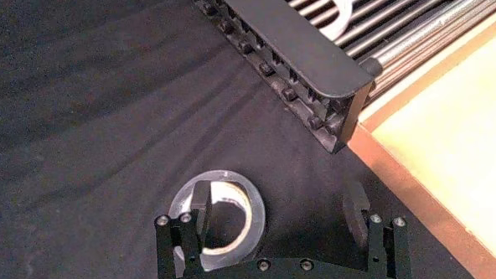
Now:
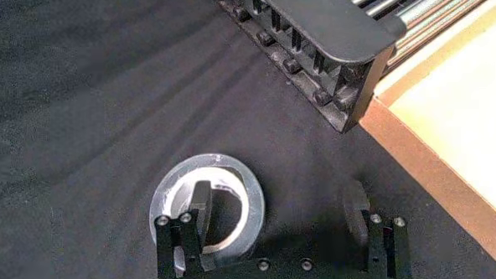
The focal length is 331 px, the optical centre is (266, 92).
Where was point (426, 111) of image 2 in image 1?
[405, 135]
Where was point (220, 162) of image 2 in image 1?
[228, 178]
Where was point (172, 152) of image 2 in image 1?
[184, 168]
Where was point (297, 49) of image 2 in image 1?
[294, 80]
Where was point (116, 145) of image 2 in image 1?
[136, 162]
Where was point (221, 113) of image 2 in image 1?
[228, 135]
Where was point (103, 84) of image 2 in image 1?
[124, 107]
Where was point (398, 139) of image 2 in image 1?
[379, 159]
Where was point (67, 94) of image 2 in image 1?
[92, 116]
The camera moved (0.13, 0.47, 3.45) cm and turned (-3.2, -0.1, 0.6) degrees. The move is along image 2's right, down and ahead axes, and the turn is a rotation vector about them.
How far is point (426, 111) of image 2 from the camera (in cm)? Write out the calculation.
Match in image 1: (405, 135)
Lens distortion: small
Without the rotation = (405, 135) rotated by (3.2, 0.1, -0.6) degrees = (405, 115)
Parallax in x = 405 - 426 = -21 px
Pixels from centre = 405 - 266 = 139 px
Depth = (focal length * move right - pixels from centre * move ahead) / parallax = (331 * 0.13 - 139 * 3.45) / (-21) = (43.03 - 479.55) / (-21) = -436.52 / (-21) = 20.8 cm
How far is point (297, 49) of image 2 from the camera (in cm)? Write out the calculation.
Match in image 1: (294, 80)
Lens distortion: small
Without the rotation = (294, 80) rotated by (3.2, 0.1, -0.6) degrees = (294, 61)
Parallax in y = 61 - 49 = 12 px
Pixels from centre = 61 - 92 = -31 px
Depth = (focal length * move down - pixels from centre * move ahead) / parallax = (331 * 0.47 - (-31) * 3.45) / 12 = (155.57 - (-106.95)) / 12 = 262.52 / 12 = 21.9 cm
